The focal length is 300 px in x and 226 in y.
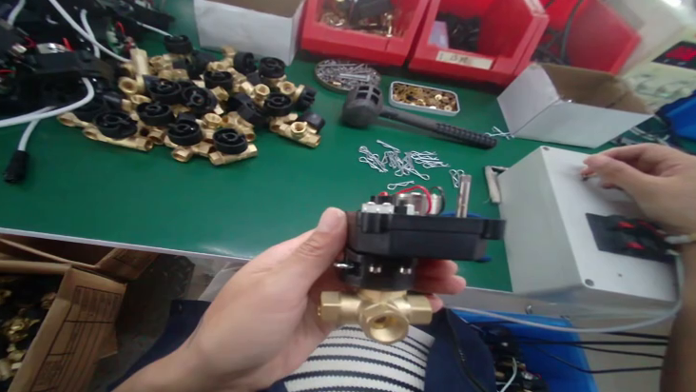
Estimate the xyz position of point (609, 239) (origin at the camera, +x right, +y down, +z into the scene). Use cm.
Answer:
(21.8, 5.1, 27.6)

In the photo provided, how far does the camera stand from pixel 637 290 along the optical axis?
0.812 ft

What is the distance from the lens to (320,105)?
1.497 feet

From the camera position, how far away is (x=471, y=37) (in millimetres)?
621

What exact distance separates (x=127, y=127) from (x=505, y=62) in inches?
20.70

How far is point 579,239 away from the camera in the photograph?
0.273 meters

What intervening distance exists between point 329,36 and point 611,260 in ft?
1.587

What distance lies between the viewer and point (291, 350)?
0.134 metres

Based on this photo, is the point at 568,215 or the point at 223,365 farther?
the point at 568,215

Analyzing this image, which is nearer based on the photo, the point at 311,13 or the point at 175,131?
the point at 175,131

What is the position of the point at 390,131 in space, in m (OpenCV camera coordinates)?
(0.054, -0.111, 0.428)

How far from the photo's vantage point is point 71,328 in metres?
0.387

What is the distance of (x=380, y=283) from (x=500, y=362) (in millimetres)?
899

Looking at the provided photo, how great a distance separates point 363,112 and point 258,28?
0.712 feet

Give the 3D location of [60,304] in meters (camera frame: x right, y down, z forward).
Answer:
(-0.425, 0.212, 0.377)

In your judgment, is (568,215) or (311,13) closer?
(568,215)

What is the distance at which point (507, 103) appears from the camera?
512 mm

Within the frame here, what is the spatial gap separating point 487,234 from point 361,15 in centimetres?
57.4

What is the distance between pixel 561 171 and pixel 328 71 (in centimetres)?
35.4

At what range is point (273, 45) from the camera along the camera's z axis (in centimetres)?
44.5

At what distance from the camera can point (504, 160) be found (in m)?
0.440

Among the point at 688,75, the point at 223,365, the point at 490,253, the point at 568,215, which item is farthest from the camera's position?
the point at 688,75

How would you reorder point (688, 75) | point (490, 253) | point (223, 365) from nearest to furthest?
point (223, 365), point (490, 253), point (688, 75)
